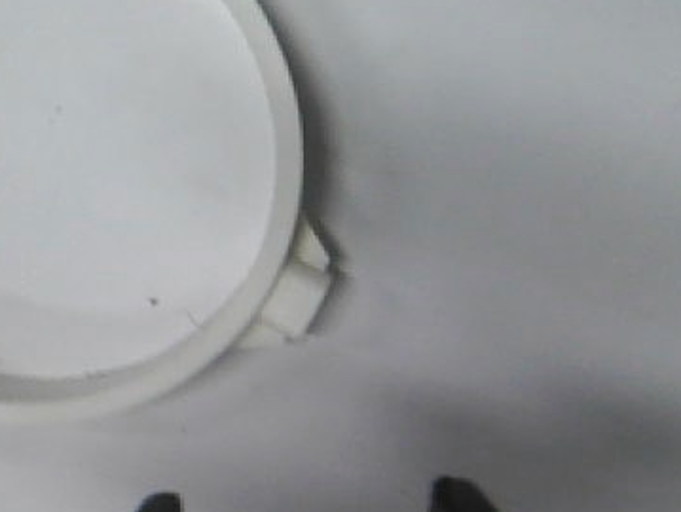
If you stretched a string from pixel 228,253 straight to pixel 623,399, how long would it be, in m? Roughly is fine. Tell me briefly.
Roughly 0.10 meters.
Please give distance of pixel 380,228 from pixel 416,503. (Unit: m) Roughly is fine. Tell me briefly.
Looks like 0.07 meters.
Estimate the camera's range to pixel 380,228. (Unit: m) Roughly is fine. Tell me briefly.
Roughly 0.22 meters.
depth from camera for pixel 623,399
(Unit: m) Roughly is fine. Tell me briefly.
I'd say 0.22 meters.
